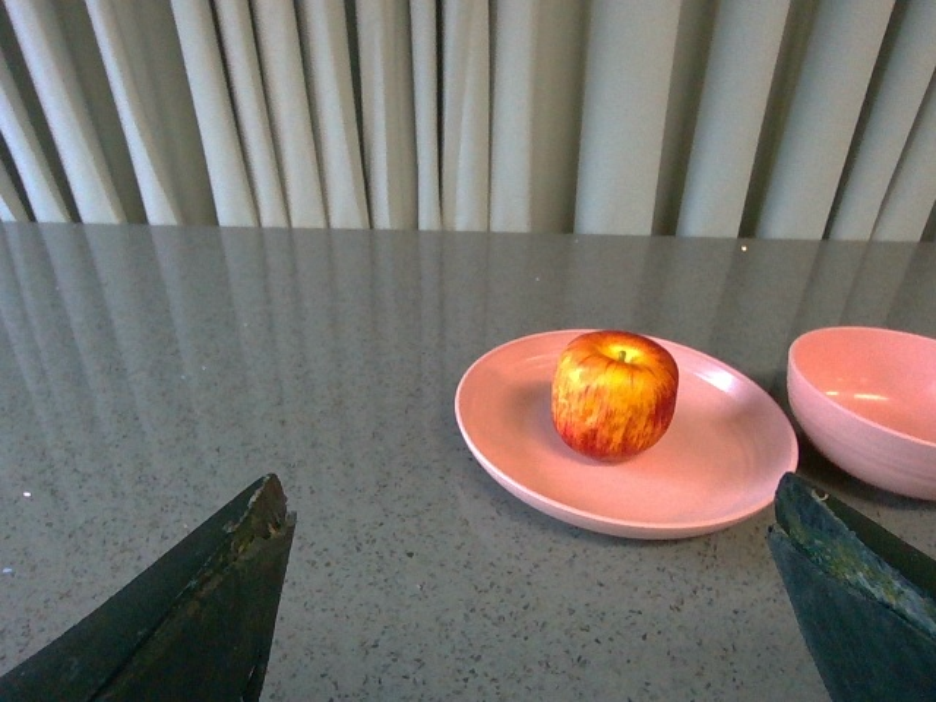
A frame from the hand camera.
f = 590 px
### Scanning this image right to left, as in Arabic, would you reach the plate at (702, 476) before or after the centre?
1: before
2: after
1

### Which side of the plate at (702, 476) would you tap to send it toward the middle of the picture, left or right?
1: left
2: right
2

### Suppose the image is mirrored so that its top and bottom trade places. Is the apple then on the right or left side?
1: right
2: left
1

